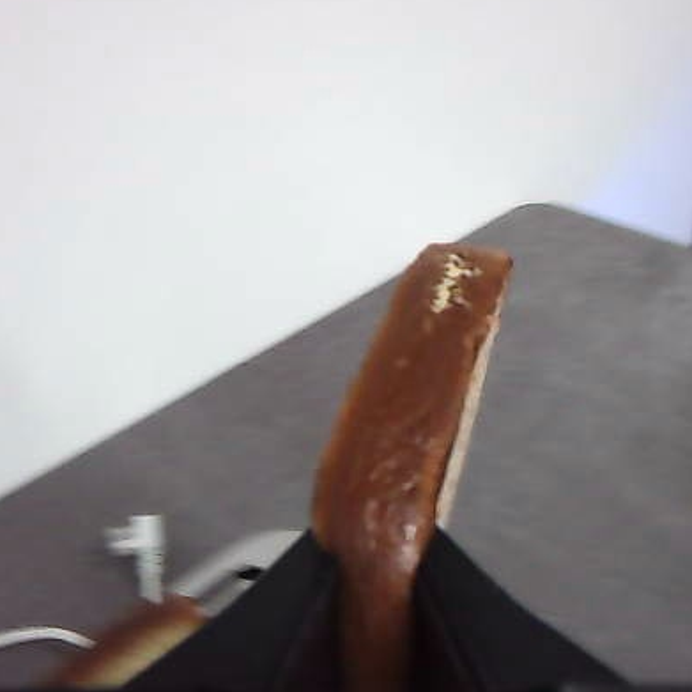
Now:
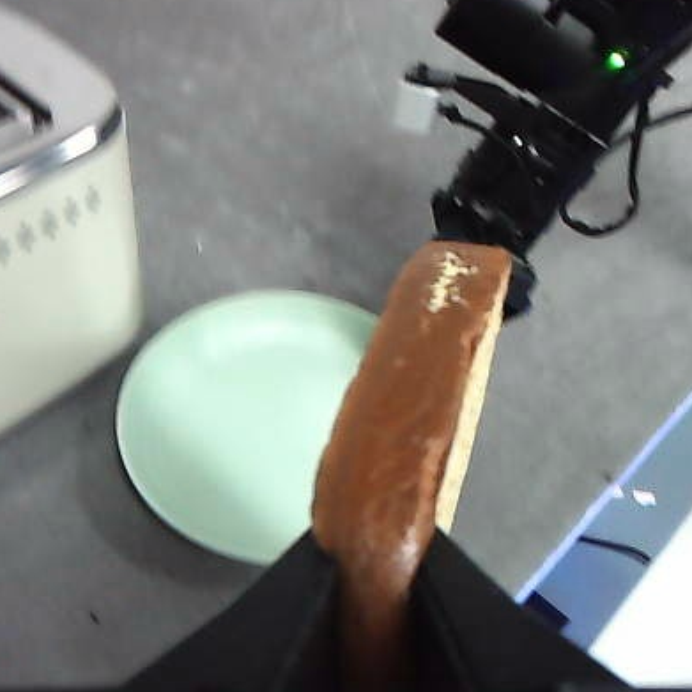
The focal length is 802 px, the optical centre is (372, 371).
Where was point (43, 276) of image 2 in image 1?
out of view
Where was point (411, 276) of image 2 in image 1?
moved
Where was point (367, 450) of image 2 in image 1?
moved
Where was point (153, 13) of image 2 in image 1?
hidden
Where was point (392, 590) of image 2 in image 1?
moved
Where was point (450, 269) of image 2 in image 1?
moved
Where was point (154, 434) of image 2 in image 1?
out of view
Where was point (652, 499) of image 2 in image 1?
out of view
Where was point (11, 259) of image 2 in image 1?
out of view
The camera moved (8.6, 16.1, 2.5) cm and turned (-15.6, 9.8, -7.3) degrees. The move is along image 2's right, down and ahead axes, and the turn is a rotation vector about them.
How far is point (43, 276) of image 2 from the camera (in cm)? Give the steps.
In image 1: out of view, so can't triangulate
Estimated depth ≈ 40.6 cm
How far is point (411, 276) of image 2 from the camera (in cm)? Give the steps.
In image 1: it moved, so can't triangulate
Estimated depth ≈ 12.8 cm
